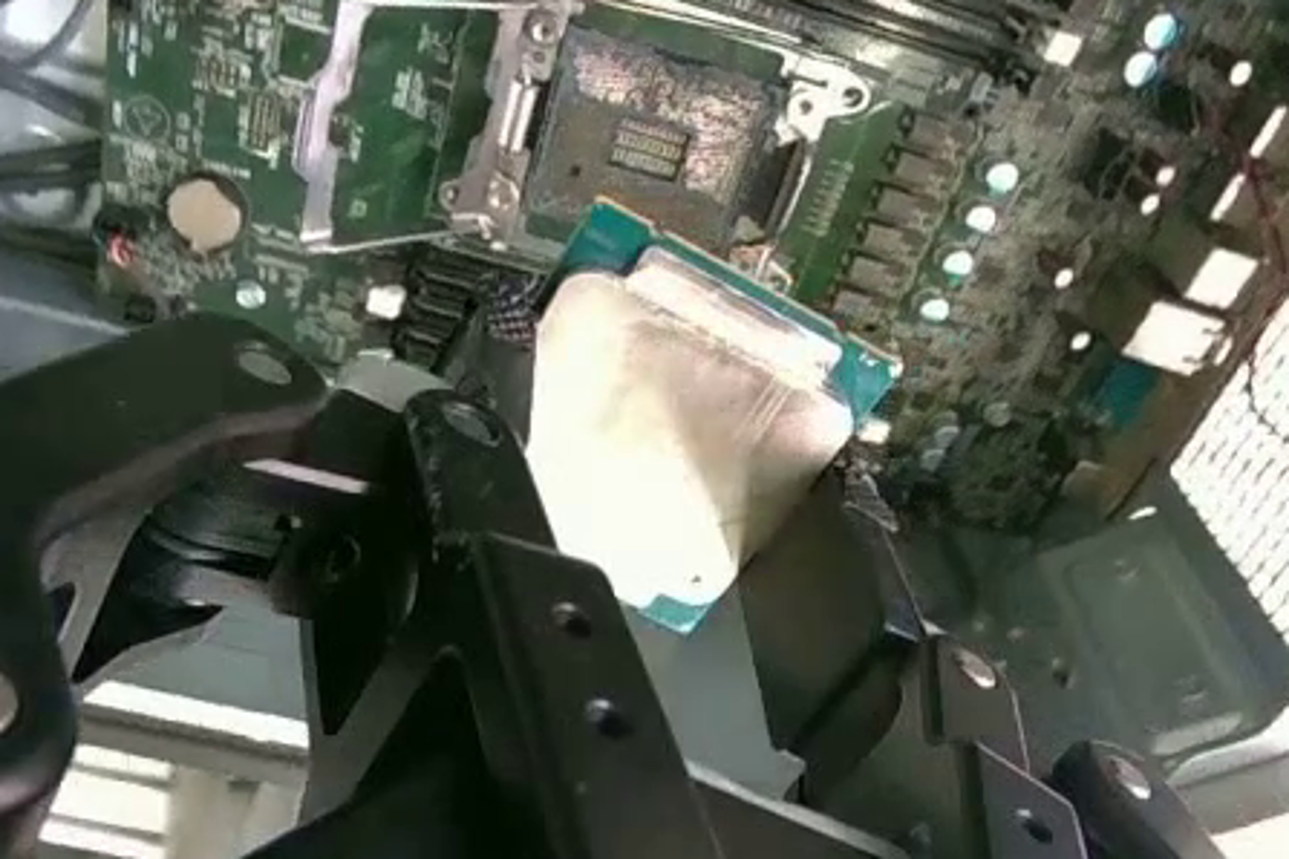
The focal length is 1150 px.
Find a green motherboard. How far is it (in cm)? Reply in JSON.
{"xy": [1036, 7], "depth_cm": 27.8}
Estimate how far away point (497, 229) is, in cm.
31.7
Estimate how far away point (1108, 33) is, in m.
0.29
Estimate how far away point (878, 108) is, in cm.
29.9
